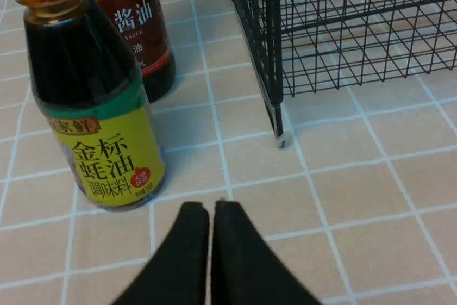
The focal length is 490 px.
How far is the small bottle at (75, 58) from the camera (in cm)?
23.3
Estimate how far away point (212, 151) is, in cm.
32.5
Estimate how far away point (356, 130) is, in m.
0.323
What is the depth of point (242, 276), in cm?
8.2
